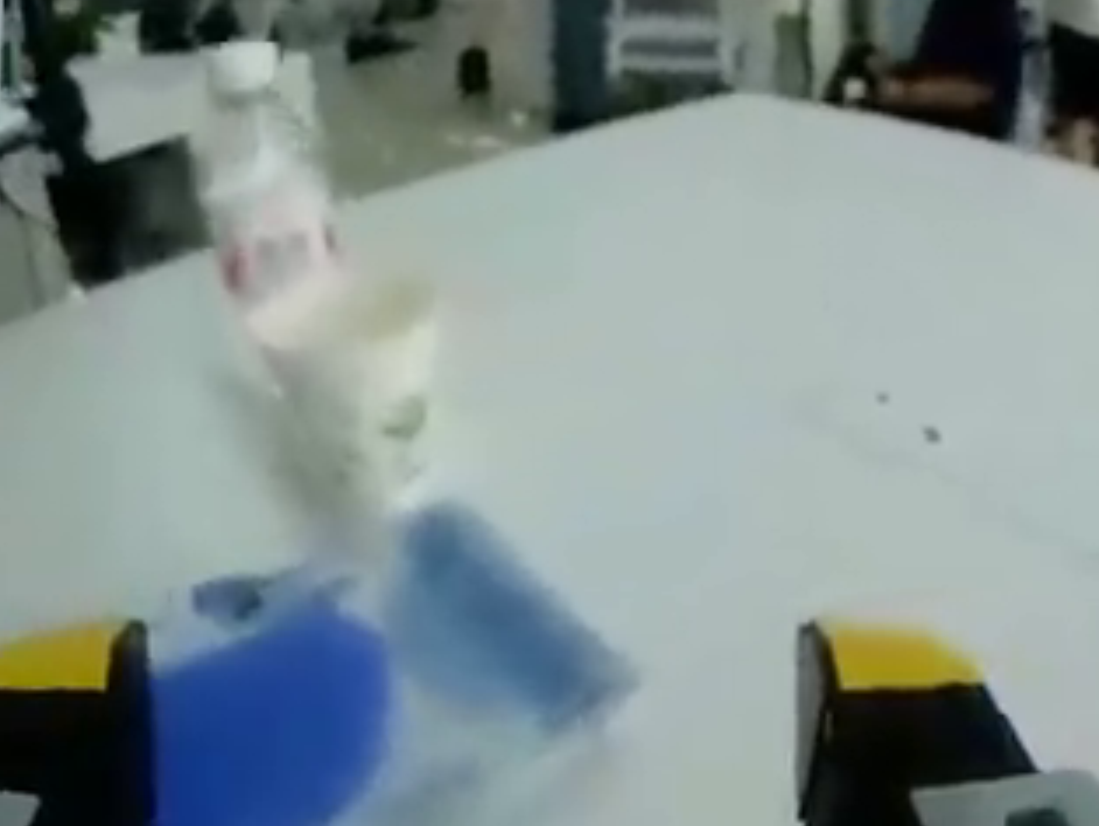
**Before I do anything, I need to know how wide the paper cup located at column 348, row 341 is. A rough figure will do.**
~5cm

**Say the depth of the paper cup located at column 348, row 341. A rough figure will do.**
~26cm

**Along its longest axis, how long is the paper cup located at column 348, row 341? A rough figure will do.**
~9cm

